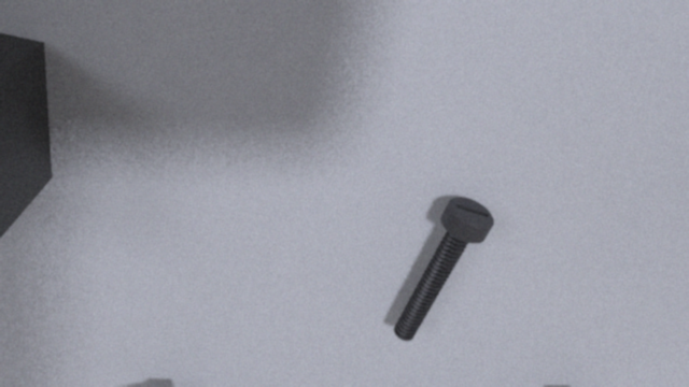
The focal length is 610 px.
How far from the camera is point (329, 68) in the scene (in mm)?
85

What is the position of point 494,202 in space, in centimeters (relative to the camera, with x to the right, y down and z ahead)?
(2.4, 0.1, 9.6)

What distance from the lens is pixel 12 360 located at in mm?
122

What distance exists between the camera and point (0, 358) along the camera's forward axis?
122 mm

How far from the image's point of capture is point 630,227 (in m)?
0.097

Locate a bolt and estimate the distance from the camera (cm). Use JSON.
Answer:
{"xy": [461, 231], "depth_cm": 9.0}

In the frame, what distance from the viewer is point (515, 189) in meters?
0.094

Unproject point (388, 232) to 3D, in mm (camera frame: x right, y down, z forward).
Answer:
(7, 6, 100)

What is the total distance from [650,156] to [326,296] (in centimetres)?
5.7

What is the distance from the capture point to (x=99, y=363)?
0.121 m

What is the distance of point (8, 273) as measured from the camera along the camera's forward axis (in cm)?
10.9

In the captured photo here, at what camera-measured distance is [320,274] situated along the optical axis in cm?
10.6
